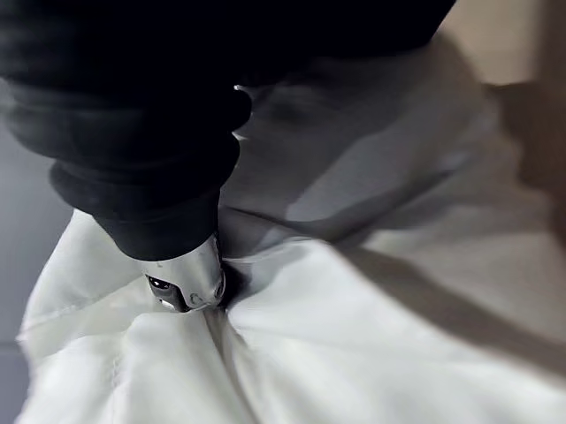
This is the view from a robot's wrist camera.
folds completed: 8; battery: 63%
If I'm looking through this camera, how far away is the sheet at pixel (336, 354) in centimetres? A rough figure will do.
Answer: approximately 9 centimeters
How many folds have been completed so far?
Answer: 8 folds
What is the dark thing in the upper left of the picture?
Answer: It looks like a black, ribbed part of the gripper with a shiny metal tip.
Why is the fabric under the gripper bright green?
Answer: It isn't green; it's white.
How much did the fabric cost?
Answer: Can't tell from the photo.
